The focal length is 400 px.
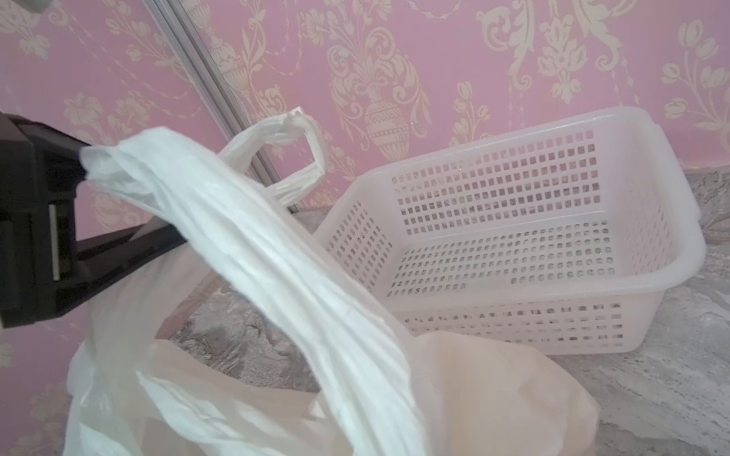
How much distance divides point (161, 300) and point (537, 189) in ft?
1.32

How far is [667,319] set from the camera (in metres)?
0.30

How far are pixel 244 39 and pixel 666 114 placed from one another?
643mm

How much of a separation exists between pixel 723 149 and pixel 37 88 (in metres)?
0.89

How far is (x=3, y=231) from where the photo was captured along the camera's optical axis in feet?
0.46

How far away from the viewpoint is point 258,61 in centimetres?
73.8

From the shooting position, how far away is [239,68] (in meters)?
0.77

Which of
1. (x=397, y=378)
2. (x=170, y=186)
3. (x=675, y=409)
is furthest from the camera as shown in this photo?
(x=675, y=409)

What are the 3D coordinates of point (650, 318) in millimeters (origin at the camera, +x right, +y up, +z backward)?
(203, -60, -257)

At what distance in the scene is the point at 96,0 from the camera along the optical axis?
69.2 centimetres

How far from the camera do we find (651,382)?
269mm

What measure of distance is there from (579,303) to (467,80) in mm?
381

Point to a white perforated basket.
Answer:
[523, 308]

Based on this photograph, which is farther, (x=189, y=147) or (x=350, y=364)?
(x=189, y=147)

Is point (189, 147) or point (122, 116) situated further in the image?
point (122, 116)

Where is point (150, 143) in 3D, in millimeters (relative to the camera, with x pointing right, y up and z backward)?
(-55, 20, -117)

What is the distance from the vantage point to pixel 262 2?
667mm

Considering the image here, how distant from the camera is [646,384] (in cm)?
27.0
